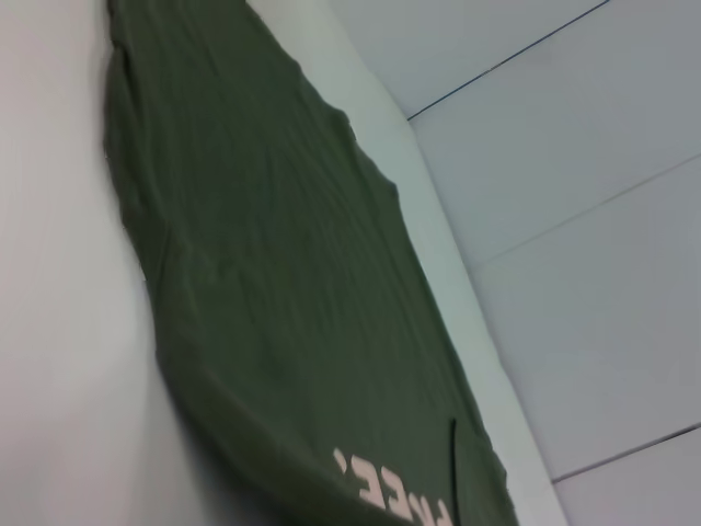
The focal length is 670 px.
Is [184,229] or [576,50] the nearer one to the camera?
[184,229]

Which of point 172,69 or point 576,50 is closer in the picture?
point 172,69

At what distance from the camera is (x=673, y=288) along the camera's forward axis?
99.8 centimetres

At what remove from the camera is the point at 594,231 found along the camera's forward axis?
109.9 cm

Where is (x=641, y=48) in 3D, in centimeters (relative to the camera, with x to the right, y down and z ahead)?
(52.7, -38.7, 119.2)

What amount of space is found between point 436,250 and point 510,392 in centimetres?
24.4

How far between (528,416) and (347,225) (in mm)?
556

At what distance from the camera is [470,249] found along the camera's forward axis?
1.203 meters

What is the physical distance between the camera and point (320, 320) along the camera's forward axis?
1.494 feet

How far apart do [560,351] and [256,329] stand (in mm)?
782

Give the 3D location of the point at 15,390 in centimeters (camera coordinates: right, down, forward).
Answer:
(-10.5, 3.9, 21.5)

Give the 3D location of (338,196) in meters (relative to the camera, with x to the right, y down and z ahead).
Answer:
(-0.004, -0.068, 0.638)

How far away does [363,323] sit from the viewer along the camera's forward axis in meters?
0.530

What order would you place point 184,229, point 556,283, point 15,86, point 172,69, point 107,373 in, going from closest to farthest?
1. point 107,373
2. point 15,86
3. point 184,229
4. point 172,69
5. point 556,283

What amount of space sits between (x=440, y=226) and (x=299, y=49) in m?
0.458

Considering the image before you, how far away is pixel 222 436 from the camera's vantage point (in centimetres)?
28.9

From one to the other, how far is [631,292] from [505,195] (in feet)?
0.950

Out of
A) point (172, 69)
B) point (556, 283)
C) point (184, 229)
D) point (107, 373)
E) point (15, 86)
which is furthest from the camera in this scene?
point (556, 283)

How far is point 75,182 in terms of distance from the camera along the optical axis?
0.299 metres

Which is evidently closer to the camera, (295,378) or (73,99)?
(73,99)

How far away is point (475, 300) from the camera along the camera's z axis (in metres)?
1.128

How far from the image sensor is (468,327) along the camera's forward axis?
3.134ft

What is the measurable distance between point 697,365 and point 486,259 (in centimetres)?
37.2
